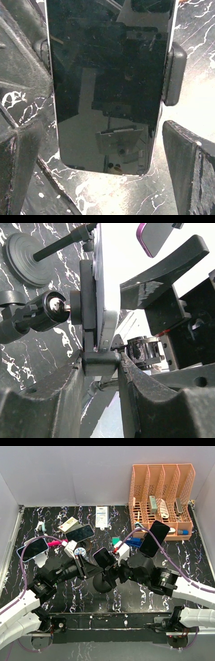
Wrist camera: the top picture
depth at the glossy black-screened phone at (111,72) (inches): 4.7
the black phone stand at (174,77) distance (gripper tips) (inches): 2.4
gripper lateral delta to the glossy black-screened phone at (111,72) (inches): 0.3 to the right
